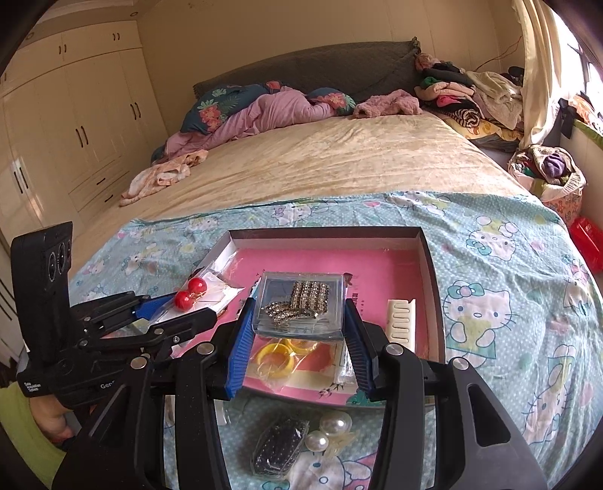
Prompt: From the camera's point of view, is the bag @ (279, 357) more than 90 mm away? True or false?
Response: true

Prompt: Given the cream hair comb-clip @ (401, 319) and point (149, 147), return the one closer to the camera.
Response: cream hair comb-clip @ (401, 319)

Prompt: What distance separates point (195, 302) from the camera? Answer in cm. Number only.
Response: 17.1

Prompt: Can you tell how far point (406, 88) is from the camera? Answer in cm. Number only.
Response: 138.5

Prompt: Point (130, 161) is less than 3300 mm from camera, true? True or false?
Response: true

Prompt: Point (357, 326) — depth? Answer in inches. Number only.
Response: 3.7

